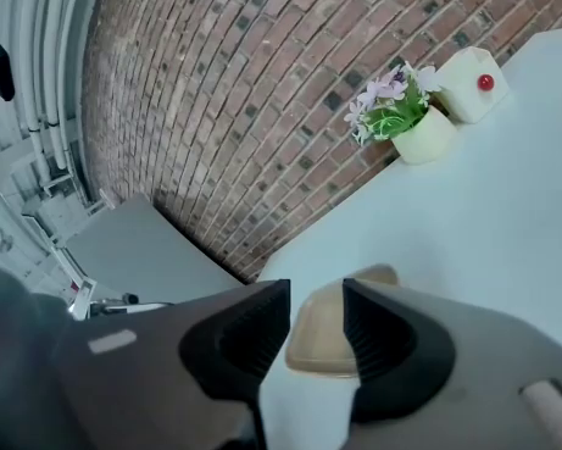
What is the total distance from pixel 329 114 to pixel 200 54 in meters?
0.456

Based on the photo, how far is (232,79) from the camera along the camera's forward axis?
1.426ft

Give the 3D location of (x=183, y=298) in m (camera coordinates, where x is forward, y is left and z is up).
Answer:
(0.828, 0.455, -0.347)

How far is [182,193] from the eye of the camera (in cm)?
85.2

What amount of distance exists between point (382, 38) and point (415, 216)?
403 mm

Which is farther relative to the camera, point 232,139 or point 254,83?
point 232,139

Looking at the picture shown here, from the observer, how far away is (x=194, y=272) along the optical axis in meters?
0.913

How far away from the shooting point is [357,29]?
247 millimetres

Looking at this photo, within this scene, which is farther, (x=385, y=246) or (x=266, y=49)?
(x=266, y=49)

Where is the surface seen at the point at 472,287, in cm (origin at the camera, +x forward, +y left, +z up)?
(11.4, -16.8, -6.7)

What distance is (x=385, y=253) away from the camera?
0.828ft

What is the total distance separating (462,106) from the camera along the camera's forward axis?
17.4 cm

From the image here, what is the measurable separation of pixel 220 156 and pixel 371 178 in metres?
0.518

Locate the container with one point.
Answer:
(315,348)

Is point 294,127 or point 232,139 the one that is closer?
point 294,127

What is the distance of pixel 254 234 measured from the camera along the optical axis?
32.45 inches

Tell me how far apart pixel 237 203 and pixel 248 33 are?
0.581 meters

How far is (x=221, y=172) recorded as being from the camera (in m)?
0.672
